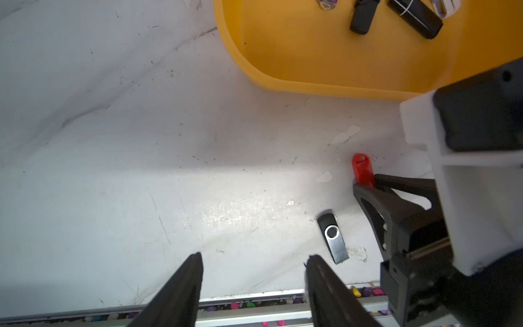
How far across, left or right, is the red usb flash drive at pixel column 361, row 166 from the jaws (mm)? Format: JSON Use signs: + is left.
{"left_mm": -110}
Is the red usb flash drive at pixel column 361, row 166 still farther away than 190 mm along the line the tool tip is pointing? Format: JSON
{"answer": false}
